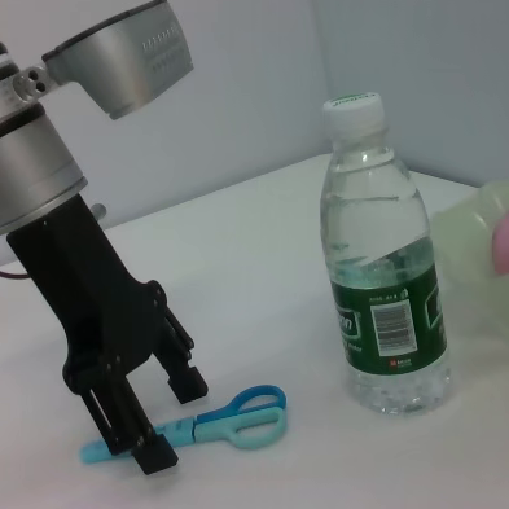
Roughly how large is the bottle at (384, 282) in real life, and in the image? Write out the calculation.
Actual size ≈ 17.9 cm
Endpoints: (350, 96), (408, 412)
Size in pixels = √((408 - 350)² + (412 - 96)²) = 321 px
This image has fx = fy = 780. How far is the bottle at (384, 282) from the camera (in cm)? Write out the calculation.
Distance = focal length · actual size / size in pixels = 780 · 17.9 / 321 = 43.5 cm
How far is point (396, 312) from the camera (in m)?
0.418
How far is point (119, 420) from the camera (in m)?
0.398
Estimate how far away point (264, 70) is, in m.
0.937
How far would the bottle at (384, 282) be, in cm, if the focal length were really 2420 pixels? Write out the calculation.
Distance = focal length · actual size / size in pixels = 2420 · 17.9 / 321 = 134.9 cm
